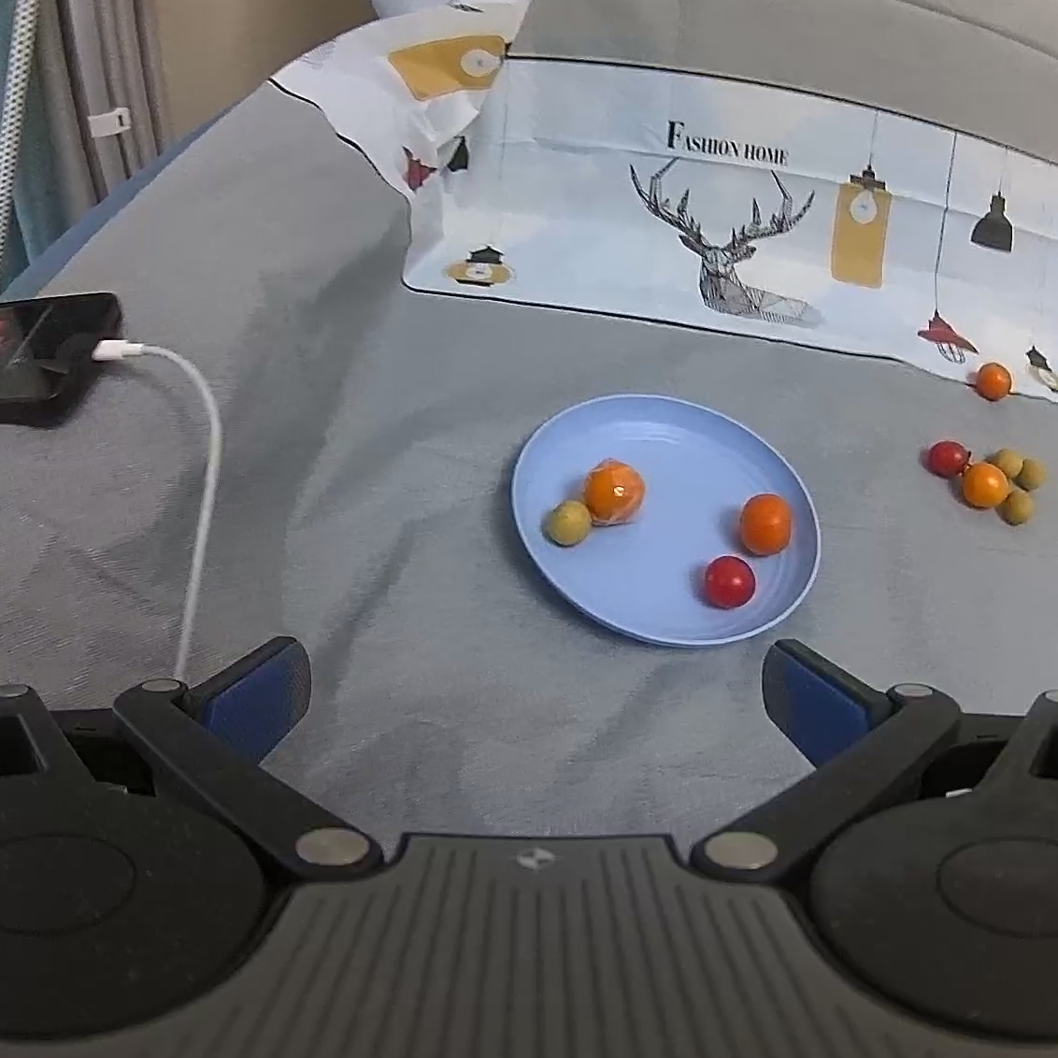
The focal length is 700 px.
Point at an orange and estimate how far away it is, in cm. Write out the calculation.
Position in the image: (765, 521)
Edge pixels: (765, 493), (765, 555)
Apparent size = 555 - 493 = 62 px
Real size: about 3.8 cm
Depth = focal length * real size / apparent size = 700 * 3.8 / 62 = 42.9 cm
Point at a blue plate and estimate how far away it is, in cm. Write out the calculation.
Position in the image: (636, 576)
Edge pixels: (522, 449), (807, 592)
Apparent size = sqrt((807 - 522)^2 + (592 - 449)^2) = 319 px
Real size: about 19.8 cm
Depth = focal length * real size / apparent size = 700 * 19.8 / 319 = 43.4 cm
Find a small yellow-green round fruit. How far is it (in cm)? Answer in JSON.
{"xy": [568, 524], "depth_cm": 40.6}
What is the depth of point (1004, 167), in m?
0.58
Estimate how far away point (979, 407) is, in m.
0.56
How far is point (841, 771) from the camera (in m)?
0.07
